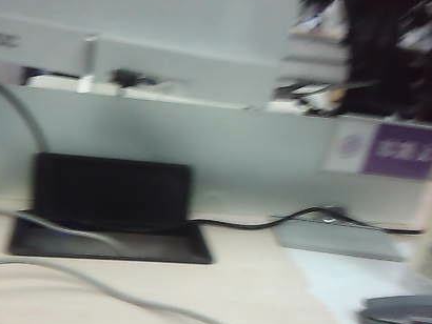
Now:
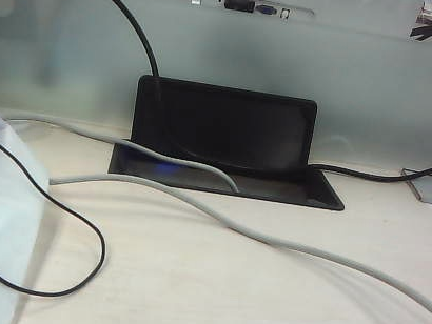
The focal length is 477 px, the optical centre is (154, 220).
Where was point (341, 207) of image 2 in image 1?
[211, 261]
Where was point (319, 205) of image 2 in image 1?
[193, 260]
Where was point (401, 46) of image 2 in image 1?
[255, 116]
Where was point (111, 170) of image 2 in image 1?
[7, 245]
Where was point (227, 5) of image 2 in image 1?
[111, 79]
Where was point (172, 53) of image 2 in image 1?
[59, 131]
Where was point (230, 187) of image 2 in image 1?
[115, 252]
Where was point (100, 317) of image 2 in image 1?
out of view
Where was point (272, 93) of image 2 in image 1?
[153, 159]
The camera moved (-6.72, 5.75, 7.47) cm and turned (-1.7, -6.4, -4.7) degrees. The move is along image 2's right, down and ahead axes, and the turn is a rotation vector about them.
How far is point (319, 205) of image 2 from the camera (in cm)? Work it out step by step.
Match in image 1: (193, 260)
Lens distortion: small
With the camera's turn undone = (193, 260) rotated by (1.7, 6.4, 4.7) degrees = (244, 252)
Parallax in x = 244 - 319 = -75 px
Pixels from centre = 244 - 154 = 90 px
Depth = (focal length * move right - pixels from centre * move ahead) / parallax = (477 * (-6.72) - 90 * 7.47) / (-75) = (-3205.44 - 672.3) / (-75) = -3877.74 / (-75) = 51.7 cm
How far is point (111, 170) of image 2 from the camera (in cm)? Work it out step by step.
Match in image 1: (7, 245)
Lens distortion: small
With the camera's turn undone = (7, 245) rotated by (1.7, 6.4, 4.7) degrees = (63, 221)
Parallax in y = 221 - 170 = 51 px
Pixels from centre = 221 - 220 = 1 px
Depth = (focal length * move down - pixels from centre * move ahead) / parallax = (477 * 5.75 - 1 * 7.47) / 51 = (2742.75 - 7.47) / 51 = 2735.28 / 51 = 53.6 cm
